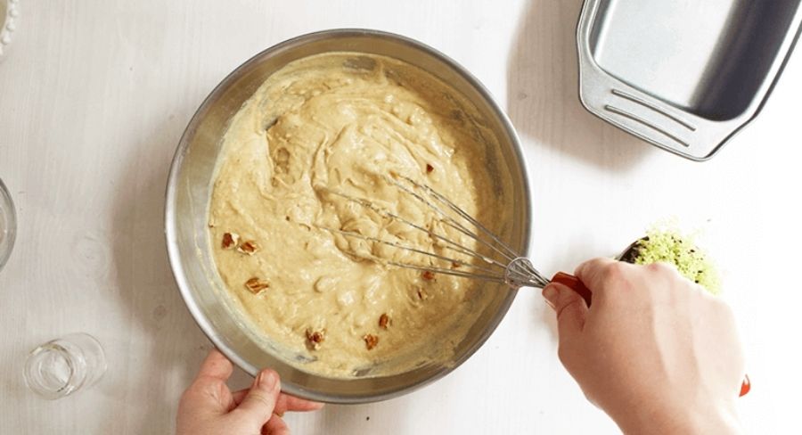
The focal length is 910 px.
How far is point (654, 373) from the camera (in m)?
0.504
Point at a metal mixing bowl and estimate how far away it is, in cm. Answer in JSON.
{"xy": [200, 190], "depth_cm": 61.3}
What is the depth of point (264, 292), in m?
0.615
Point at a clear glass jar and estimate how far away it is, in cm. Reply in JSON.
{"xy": [65, 365], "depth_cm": 62.4}
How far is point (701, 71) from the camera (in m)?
0.671
